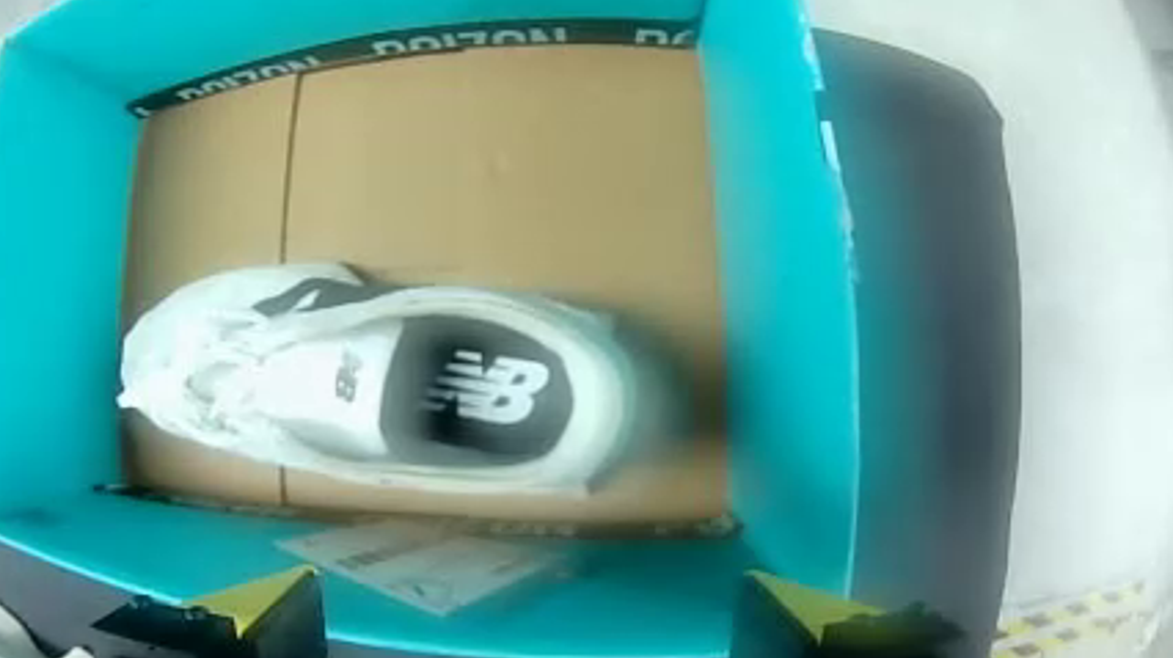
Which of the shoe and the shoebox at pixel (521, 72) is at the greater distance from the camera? shoebox
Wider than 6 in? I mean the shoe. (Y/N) N
